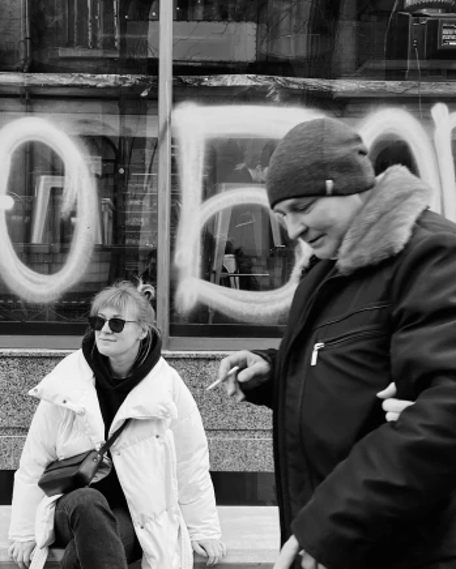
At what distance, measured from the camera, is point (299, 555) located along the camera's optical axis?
2052 mm

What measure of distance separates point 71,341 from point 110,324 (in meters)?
1.70

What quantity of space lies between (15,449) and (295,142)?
3.35m

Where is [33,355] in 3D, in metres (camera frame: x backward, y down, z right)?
(-5.12, 0.37, -1.02)

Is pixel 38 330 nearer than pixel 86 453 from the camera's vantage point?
No

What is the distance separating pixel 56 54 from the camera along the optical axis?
17.8 ft

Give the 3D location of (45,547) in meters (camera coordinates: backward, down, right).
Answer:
(-3.62, 0.99, -0.68)

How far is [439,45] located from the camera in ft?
18.4

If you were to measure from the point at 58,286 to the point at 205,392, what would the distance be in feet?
3.29

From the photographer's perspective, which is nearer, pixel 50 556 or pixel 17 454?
pixel 50 556

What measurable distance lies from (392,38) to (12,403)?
2.89 metres

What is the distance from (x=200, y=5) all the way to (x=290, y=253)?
1.43 meters

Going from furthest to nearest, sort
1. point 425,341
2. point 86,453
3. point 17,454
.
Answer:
point 17,454
point 86,453
point 425,341

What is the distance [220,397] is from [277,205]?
3.03 metres

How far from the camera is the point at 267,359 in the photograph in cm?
257

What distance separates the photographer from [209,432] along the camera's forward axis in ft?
17.1

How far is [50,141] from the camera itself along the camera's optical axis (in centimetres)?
541

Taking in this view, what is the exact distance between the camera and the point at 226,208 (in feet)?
18.0

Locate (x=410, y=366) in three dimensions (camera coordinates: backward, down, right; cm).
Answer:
(-197, 16, 36)

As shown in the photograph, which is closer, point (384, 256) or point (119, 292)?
point (384, 256)

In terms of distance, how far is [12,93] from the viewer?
5413 mm

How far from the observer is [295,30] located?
5.58 metres

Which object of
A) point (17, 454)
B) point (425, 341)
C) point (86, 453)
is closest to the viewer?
point (425, 341)
